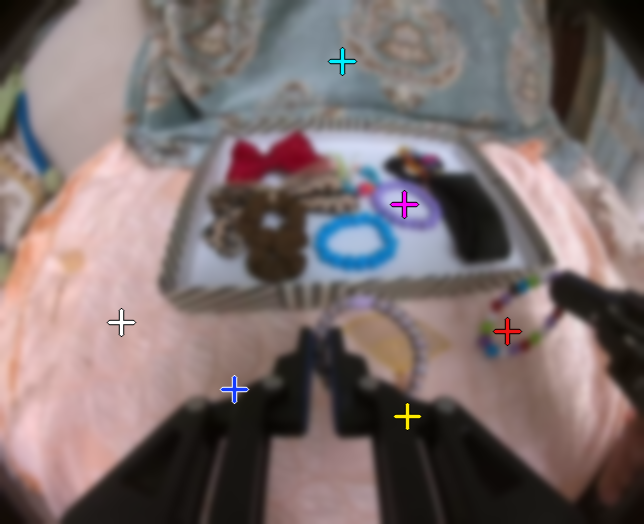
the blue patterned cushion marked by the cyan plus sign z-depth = 26.8 cm.
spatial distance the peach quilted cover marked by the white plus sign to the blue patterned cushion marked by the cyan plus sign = 41.7 cm.
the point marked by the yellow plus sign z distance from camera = 6.2 cm.
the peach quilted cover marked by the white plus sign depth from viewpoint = 14.3 cm.
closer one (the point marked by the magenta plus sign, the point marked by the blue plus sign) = The point marked by the blue plus sign.
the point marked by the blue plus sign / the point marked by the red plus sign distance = 20.6 cm.
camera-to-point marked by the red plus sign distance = 15.5 cm.
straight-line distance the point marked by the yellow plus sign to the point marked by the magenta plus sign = 20.5 cm.
